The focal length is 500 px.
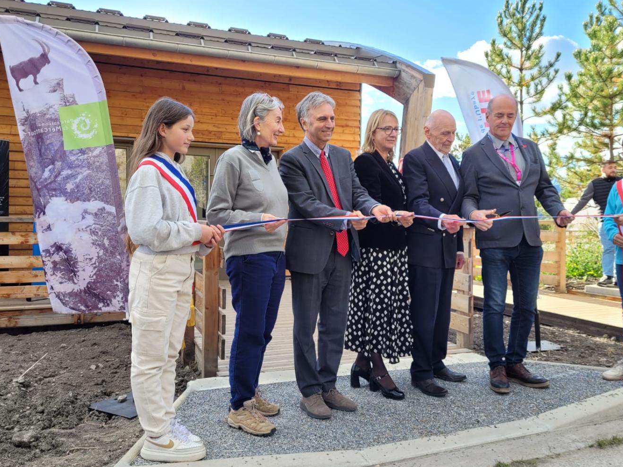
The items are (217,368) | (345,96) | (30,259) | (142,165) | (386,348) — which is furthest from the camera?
(345,96)

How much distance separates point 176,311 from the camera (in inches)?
92.7

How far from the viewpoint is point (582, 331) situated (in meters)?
5.72

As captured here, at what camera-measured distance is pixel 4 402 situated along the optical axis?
12.1 ft

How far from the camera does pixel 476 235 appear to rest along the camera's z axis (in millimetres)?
3358

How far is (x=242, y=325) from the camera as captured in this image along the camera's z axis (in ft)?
8.63

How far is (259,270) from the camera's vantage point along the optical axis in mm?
2601

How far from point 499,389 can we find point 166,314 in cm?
213

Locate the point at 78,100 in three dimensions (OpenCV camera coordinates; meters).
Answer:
(-2.12, -1.21, 4.64)

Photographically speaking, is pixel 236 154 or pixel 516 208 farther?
pixel 516 208

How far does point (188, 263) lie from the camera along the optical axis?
7.75 ft

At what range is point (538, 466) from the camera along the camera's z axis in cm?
235

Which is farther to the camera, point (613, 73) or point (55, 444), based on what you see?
point (613, 73)

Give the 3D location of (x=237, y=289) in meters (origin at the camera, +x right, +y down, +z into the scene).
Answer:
(-0.38, 0.29, 2.63)

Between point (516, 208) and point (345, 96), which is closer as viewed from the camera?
point (516, 208)

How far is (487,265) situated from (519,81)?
55.8 ft

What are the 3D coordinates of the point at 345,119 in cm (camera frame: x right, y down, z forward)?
(61, -202, 895)

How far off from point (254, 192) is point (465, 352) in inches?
107

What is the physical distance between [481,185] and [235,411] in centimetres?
209

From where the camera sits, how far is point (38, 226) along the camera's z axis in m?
4.74

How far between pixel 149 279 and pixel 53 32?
11.7 feet

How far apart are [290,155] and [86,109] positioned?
268 cm

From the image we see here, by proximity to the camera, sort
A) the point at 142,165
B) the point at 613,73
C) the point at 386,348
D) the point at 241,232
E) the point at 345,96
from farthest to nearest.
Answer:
the point at 613,73 > the point at 345,96 > the point at 386,348 > the point at 241,232 > the point at 142,165
